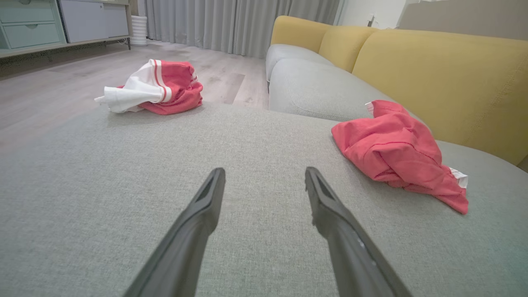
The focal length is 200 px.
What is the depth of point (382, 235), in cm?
21.7
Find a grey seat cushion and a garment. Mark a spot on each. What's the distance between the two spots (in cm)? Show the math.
Grey seat cushion: at (100, 182), depth ≈ 21.6 cm
Garment: at (387, 143), depth ≈ 24.7 cm
Gap across the image ≈ 33.6 cm
Depth gap = 24.7 - 21.6 = 3.1 cm
Distance = sqrt(gap across the image^2 + depth gap^2) = sqrt(33.6^2 + 3.1^2) = 33.7 cm
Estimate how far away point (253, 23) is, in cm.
320.9
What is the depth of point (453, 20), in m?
1.064
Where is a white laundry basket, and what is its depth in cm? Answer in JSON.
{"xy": [138, 39], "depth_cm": 263.9}
